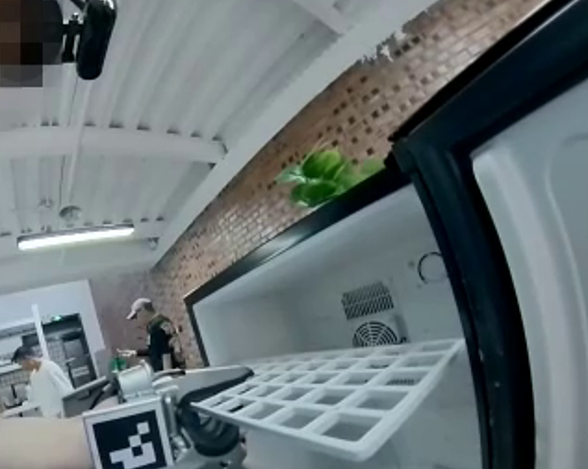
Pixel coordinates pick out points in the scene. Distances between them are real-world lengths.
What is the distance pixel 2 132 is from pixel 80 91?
83.9 centimetres

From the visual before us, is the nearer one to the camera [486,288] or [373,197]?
[486,288]

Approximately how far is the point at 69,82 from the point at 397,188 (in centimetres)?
301.2

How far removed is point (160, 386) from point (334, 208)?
229 millimetres

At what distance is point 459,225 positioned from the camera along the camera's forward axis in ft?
0.487

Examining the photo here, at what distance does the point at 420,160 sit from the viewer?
0.533 ft

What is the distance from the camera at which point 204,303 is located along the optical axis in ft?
1.413

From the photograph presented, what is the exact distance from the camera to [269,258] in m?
0.330

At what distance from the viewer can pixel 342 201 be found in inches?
10.58

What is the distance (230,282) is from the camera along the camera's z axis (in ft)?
1.245

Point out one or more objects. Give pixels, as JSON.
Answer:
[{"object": "shelf", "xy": [351, 395]}]

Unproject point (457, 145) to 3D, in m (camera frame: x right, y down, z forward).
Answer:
(0.085, -0.049, 0.147)

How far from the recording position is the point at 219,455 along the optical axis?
165 mm

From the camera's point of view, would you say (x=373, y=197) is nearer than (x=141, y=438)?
No

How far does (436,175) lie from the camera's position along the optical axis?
156 mm

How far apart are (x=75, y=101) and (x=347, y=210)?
122.87 inches

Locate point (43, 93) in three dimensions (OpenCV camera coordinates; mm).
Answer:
(-2070, -1455, 1900)
